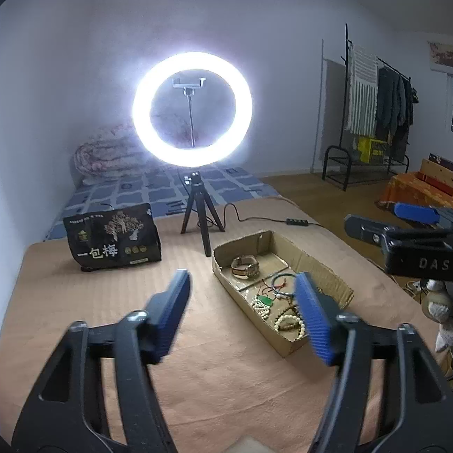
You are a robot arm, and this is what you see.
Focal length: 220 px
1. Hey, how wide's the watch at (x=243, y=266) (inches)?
2.5 in
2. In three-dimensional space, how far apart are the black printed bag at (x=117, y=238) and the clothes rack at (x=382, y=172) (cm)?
320.6 cm
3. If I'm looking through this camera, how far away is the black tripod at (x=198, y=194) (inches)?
20.0 in
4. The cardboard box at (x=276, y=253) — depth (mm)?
515 mm
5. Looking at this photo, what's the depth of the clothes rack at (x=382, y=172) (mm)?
2538 mm
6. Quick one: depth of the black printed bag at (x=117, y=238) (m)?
0.441 m
